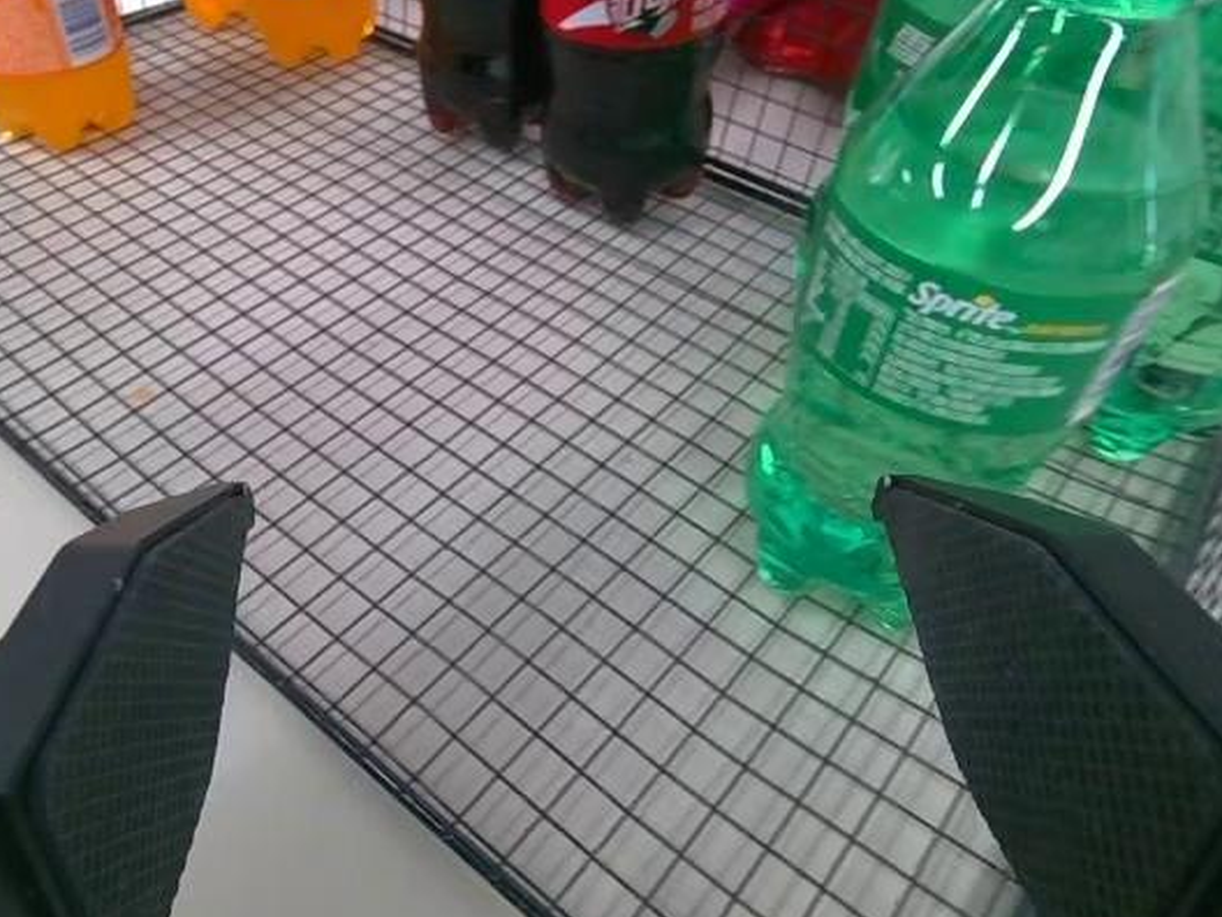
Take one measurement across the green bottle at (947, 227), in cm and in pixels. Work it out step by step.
Physical span: about 6.0 cm
Endpoints: (827, 181), (1158, 308)
Span in the image = sqrt((1158 - 827)^2 + (308 - 181)^2) = 355 px
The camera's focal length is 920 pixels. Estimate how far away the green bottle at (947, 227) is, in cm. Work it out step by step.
Distance from the camera = focal length * physical span / span in the image = 920 * 6.0 / 355 = 15.5 cm
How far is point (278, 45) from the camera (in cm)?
41.2
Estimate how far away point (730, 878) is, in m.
0.182
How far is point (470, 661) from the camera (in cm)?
21.4
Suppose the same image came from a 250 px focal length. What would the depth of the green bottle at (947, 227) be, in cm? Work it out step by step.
Distance from the camera = focal length * physical span / span in the image = 250 * 6.0 / 355 = 4.2 cm
